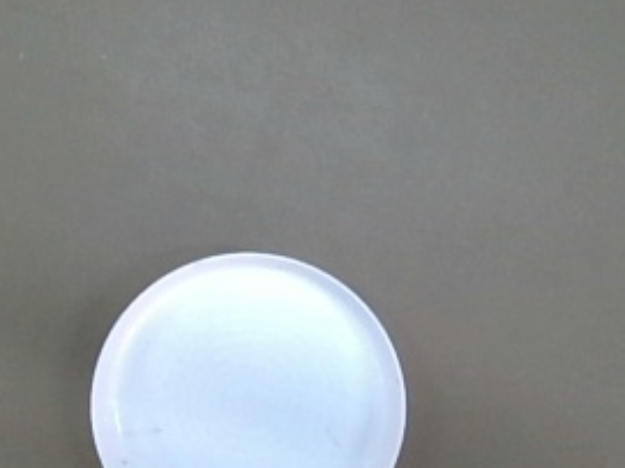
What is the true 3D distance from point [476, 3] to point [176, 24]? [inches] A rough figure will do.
The distance separating point [476, 3] and point [176, 24] is roughly 7 in.
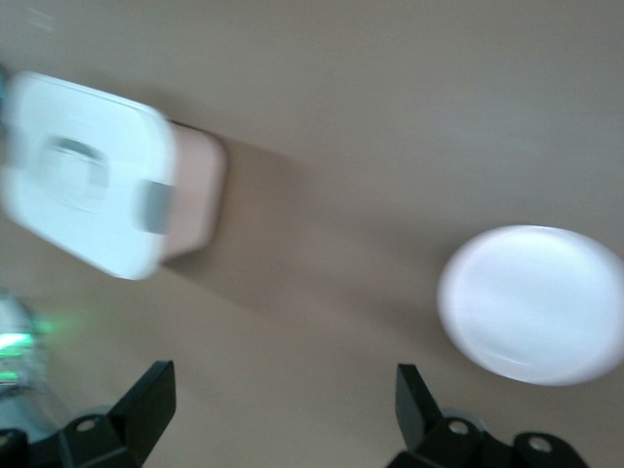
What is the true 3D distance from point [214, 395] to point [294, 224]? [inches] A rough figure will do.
The distance separating point [214, 395] and point [294, 224] is roughly 14 in.
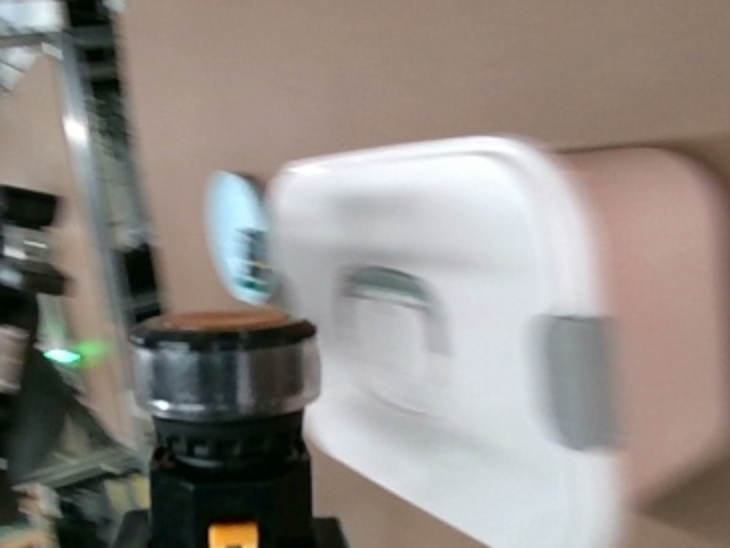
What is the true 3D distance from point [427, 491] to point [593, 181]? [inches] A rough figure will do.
The distance separating point [427, 491] and point [593, 181] is roughly 9 in.
